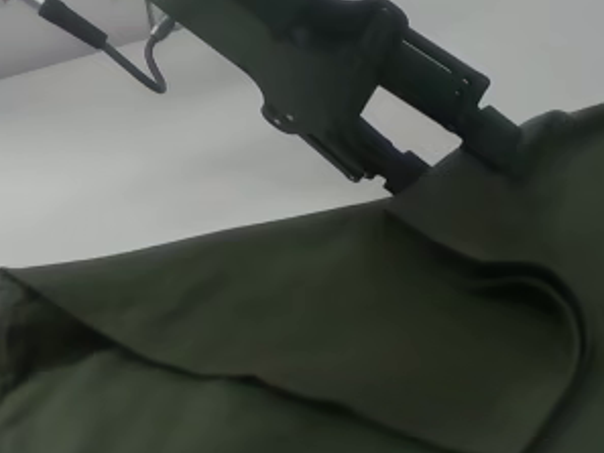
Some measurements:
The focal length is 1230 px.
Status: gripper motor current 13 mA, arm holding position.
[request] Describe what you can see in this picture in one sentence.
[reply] A dark two-fingered gripper reaches in from the top and meets a folded, dark green piece of fabric, with a plain pale grey surface behind it.
[request] What's the length of the vector from the spot at pixel x=114, y=374 to the cloth @ x=594, y=210? Roughly is fine.
[reply] 21 cm
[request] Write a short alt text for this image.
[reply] Robot gripper at the edge of a folded dark green cloth against a pale background.
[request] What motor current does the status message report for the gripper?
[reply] The status message reports a gripper motor current of 13 mA.
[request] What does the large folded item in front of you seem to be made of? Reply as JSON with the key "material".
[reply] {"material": "fabric"}
[request] The cloth @ x=594, y=210 is how far from the camera? Roughly is fine.
[reply] 51 cm
[request] I need to know: is the spot at pixel x=409, y=124 over 46 cm from the camera?
[reply] Yes
[request] What's the camera depth reading for the spot at pixel x=157, y=92? Roughly is fine.
[reply] 76 cm
